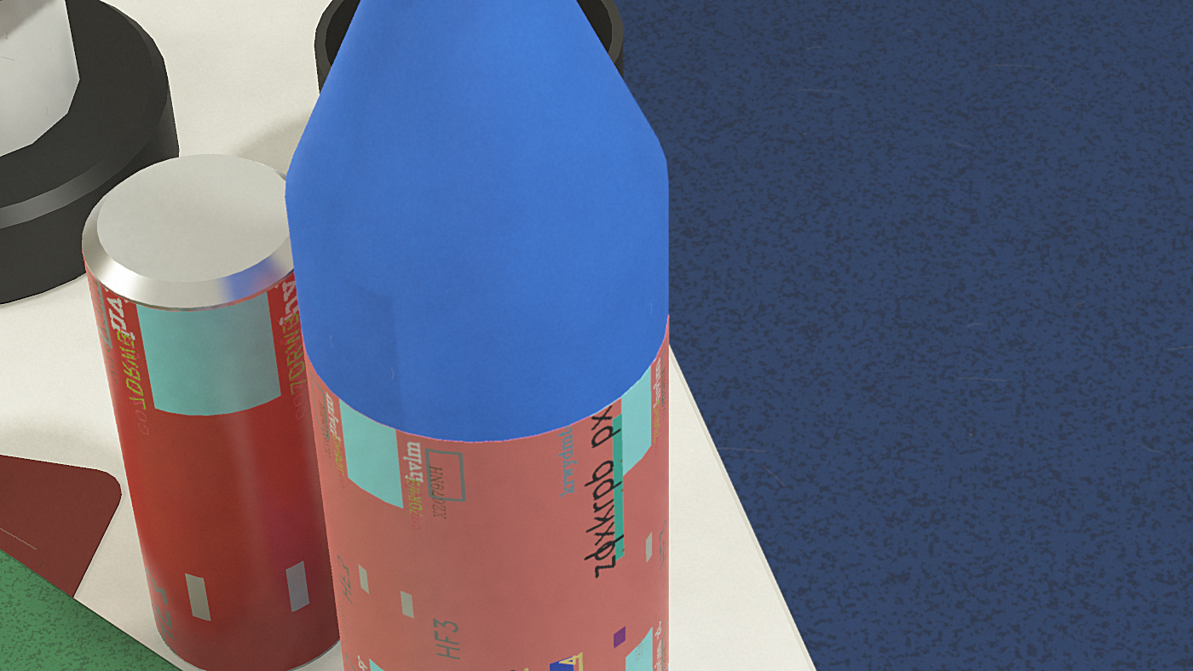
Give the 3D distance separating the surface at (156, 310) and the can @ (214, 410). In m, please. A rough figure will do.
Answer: Approximately 0.03 m.
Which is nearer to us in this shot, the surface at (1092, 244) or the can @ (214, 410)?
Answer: The can @ (214, 410).
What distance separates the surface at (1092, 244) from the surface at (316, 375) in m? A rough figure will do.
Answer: Approximately 1.66 m.
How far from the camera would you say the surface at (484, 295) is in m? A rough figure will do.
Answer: Approximately 0.50 m.
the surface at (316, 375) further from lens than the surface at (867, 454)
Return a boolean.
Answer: False
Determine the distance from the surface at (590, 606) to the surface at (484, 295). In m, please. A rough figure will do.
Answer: Approximately 0.10 m.
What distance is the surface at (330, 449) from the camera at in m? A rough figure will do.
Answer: Approximately 0.55 m.
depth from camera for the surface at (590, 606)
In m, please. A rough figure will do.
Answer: Approximately 0.57 m.
